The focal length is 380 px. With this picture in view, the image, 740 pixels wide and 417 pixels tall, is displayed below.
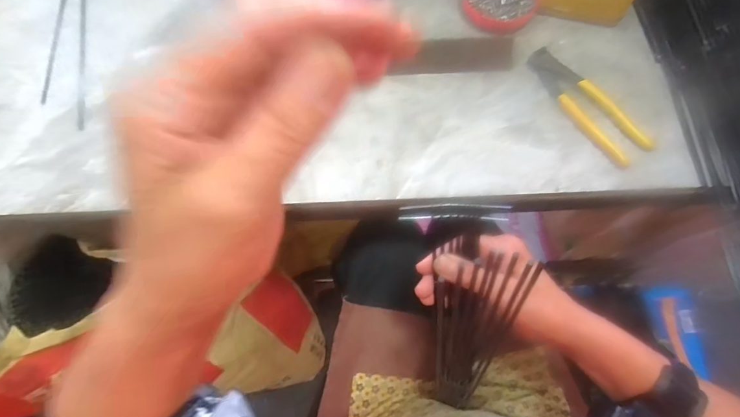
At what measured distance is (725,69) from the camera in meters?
0.401

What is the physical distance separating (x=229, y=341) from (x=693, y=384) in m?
0.704

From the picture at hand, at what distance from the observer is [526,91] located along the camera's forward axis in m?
0.424

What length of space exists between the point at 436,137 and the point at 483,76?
0.307ft

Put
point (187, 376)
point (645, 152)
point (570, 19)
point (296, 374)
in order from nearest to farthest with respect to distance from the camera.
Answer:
1. point (187, 376)
2. point (645, 152)
3. point (570, 19)
4. point (296, 374)

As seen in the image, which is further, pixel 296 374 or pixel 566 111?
pixel 296 374

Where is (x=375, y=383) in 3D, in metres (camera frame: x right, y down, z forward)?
(0.009, 0.218, 0.493)

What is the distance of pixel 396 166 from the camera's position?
0.412 meters

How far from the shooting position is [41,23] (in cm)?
51.3

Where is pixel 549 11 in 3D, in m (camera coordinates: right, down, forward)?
(0.224, -0.245, 0.454)

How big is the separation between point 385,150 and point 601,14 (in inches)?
12.32

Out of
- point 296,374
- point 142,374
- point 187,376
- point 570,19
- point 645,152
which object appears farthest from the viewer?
point 296,374

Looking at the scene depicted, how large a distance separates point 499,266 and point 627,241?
2.569ft

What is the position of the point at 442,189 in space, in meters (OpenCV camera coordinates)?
(0.078, -0.021, 0.401)

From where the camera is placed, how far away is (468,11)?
0.466 meters

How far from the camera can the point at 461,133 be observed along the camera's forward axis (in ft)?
1.344

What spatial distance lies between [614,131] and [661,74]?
112 mm

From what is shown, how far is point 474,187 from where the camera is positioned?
15.45 inches

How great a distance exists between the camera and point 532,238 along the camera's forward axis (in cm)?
114.9

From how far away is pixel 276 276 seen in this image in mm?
797

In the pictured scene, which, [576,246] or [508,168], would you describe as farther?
[576,246]

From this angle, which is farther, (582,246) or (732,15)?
(582,246)

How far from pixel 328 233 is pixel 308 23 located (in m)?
0.928
